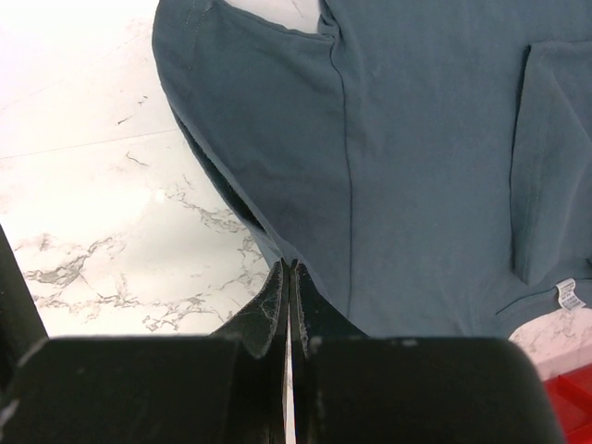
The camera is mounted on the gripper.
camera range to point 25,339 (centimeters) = 22.2
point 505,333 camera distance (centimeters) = 33.5
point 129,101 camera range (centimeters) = 20.4
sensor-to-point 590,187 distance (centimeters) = 29.0
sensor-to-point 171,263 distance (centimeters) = 23.5
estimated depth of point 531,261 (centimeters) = 29.5
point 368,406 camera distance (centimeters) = 3.0
